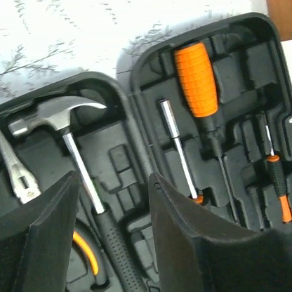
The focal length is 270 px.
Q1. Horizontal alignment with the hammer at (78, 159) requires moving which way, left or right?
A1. left

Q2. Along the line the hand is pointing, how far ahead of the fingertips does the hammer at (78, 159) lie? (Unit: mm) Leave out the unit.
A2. 48

